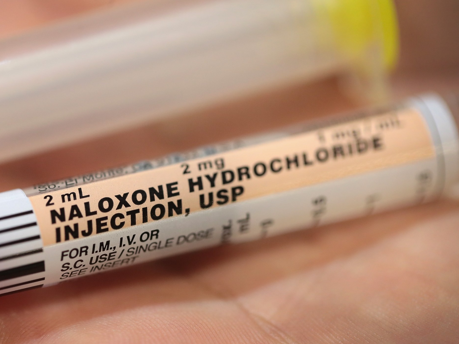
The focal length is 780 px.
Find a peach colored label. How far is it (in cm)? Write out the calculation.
Position in the image: (234, 174)
Opposite edges: (39, 222), (427, 130)
Size in pixels = √((427 - 39)² + (222 - 130)²) = 399 px
True size ≈ 5.2 cm
Depth = focal length · true size / size in pixels = 780 · 5.2 / 399 = 10.2 cm
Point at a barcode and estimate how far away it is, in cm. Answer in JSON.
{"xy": [7, 243], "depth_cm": 9.1}
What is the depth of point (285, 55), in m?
0.116
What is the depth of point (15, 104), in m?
0.106
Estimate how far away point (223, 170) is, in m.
0.100
